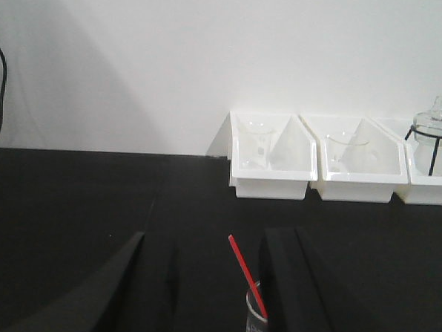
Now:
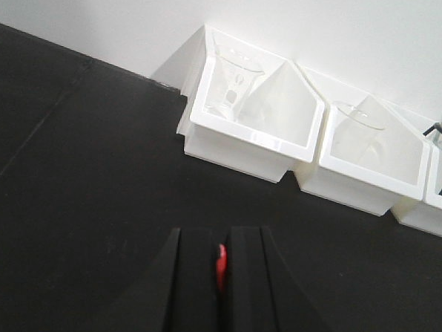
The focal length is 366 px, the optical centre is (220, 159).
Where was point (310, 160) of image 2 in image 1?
[316, 179]
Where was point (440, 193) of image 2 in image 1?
[429, 174]
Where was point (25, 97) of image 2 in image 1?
[140, 191]
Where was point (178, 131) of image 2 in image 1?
[230, 185]
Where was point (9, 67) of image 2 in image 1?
[125, 177]
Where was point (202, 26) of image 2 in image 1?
[228, 112]
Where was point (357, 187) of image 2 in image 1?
[359, 187]
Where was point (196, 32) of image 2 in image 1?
[226, 117]
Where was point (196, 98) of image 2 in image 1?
[233, 163]
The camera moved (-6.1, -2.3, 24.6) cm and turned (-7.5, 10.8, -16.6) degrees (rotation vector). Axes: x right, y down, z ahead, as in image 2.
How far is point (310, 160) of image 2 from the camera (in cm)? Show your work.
Same point in image 1: (316, 179)
Lens distortion: small
Corrected for the turn = (316, 179) rotated by (7.5, -10.8, 16.6) degrees = (243, 148)
Shift in x = 243 − 310 = -67 px
Pixels from centre = 243 − 220 = 23 px
Depth = (focal length × move right − pixels from centre × move ahead) / shift = (366 × (-6.1) − 23 × 24.6) / (-67) = (-2232.6 − 565.8) / (-67) = -2798.4 / (-67) = 41.8 cm
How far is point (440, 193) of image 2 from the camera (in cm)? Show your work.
Same point in image 1: (429, 174)
Lens distortion: small
Corrected for the turn = (429, 174) rotated by (7.5, -10.8, 16.6) degrees = (340, 172)
Shift in x = 340 − 440 = -100 px
Pixels from centre = 340 − 220 = 120 px
Depth = (focal length × move right − pixels from centre × move ahead) / shift = (366 × (-6.1) − 120 × 24.6) / (-100) = (-2232.6 − 2952) / (-100) = -5184.6 / (-100) = 51.8 cm
